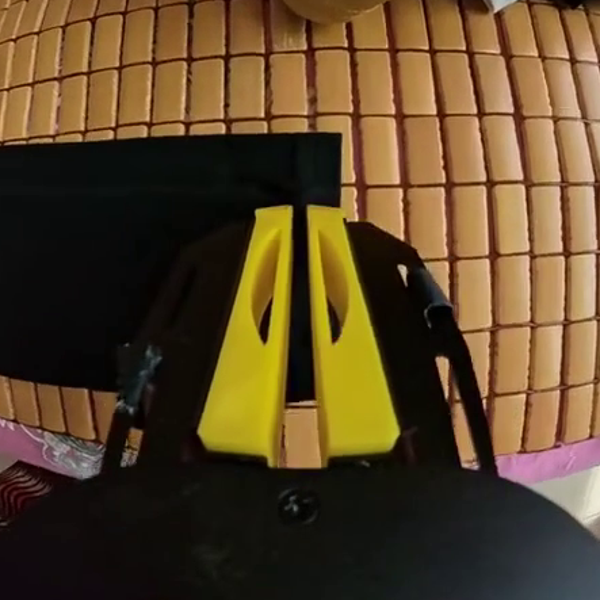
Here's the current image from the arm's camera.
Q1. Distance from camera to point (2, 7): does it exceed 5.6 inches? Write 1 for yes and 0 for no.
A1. 1

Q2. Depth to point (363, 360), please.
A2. The distance from the camera to point (363, 360) is 3.0 inches.

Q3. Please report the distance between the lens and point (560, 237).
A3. The distance between the lens and point (560, 237) is 7.6 inches.

